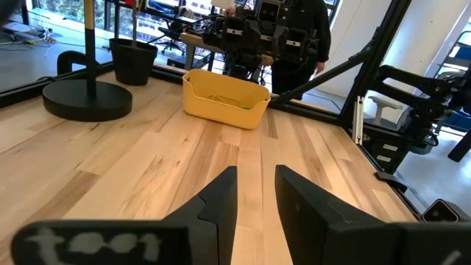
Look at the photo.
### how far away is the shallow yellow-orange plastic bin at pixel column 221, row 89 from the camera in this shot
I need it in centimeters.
65.1 cm

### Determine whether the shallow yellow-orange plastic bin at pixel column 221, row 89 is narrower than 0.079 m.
no

